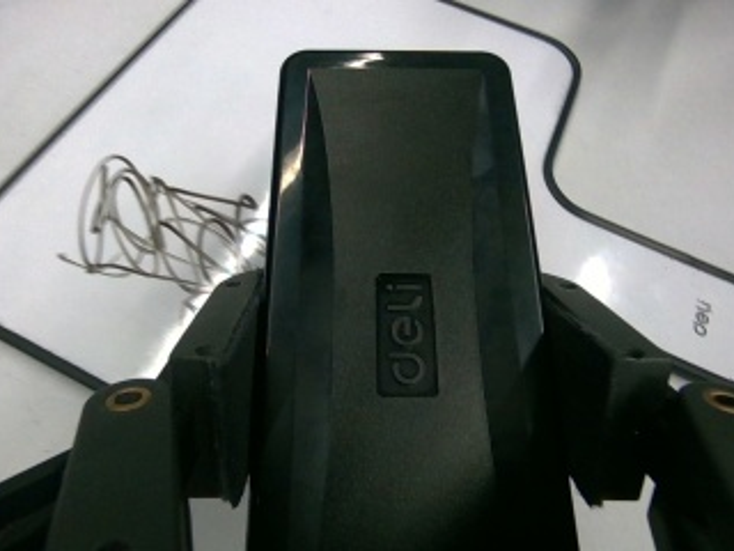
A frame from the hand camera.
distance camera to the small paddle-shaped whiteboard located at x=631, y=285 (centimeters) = 16.7
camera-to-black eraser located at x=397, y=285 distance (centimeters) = 7.7
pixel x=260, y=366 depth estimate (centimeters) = 7.9
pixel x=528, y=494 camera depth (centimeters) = 6.8
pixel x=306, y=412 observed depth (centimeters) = 7.1
